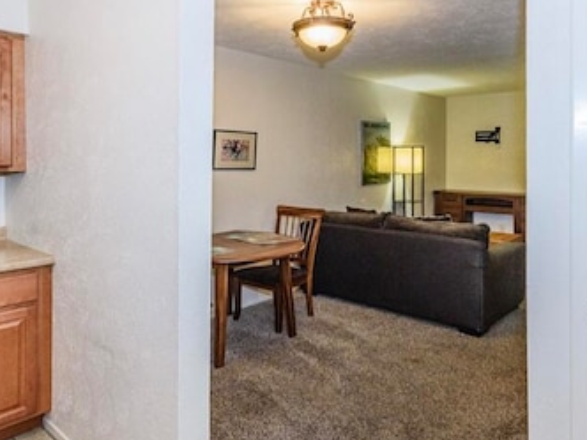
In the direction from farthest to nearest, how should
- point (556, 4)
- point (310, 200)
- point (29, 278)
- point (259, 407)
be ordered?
1. point (310, 200)
2. point (259, 407)
3. point (29, 278)
4. point (556, 4)

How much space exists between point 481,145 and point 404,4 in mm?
4803

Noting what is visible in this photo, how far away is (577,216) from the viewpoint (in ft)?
4.43

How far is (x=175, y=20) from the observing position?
1592 millimetres

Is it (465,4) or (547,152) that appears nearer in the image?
(547,152)

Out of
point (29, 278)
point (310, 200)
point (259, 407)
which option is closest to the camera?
point (29, 278)

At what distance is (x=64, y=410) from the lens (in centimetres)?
244

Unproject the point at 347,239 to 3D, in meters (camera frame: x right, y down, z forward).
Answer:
(0.50, 0.16, 4.47)

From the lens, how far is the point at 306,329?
396 centimetres

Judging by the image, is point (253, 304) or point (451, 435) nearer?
point (451, 435)

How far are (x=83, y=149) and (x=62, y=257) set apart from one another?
543mm

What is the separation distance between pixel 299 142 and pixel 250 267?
1622 millimetres

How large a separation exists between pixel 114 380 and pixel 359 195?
4.38m

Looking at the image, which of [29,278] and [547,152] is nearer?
[547,152]

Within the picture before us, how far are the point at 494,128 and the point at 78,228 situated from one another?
637 cm

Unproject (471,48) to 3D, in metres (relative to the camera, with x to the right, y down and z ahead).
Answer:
(1.58, -1.53, 4.15)

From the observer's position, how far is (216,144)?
4245 millimetres

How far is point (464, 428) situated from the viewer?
2560mm

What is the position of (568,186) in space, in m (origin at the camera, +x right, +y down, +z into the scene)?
(0.78, -0.10, 1.36)

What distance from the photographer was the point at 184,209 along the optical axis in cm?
167

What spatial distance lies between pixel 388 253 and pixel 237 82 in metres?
2.03

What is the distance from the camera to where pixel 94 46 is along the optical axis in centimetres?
202

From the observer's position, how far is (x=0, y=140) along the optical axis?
253 cm
